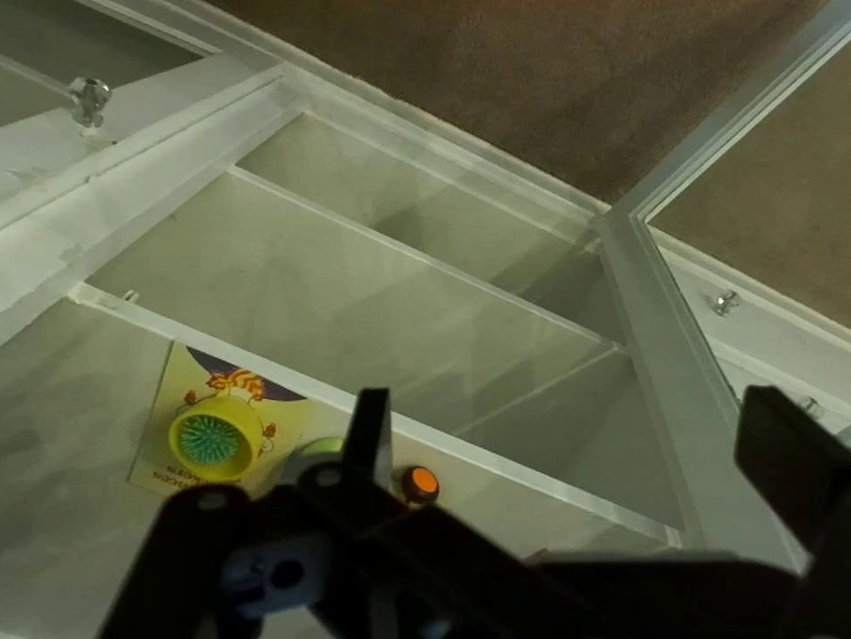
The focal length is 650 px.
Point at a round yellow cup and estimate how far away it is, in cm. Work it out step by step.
Pixel: (227, 409)
Edges: (187, 468), (250, 406)
Apparent size = sqrt((250 - 187)^2 + (468 - 406)^2) = 88 px
True size ≈ 6.0 cm
Depth = focal length * true size / apparent size = 650 * 6.0 / 88 = 44.3 cm
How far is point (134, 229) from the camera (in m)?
0.493
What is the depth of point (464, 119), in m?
0.999
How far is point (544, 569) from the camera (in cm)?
10.0
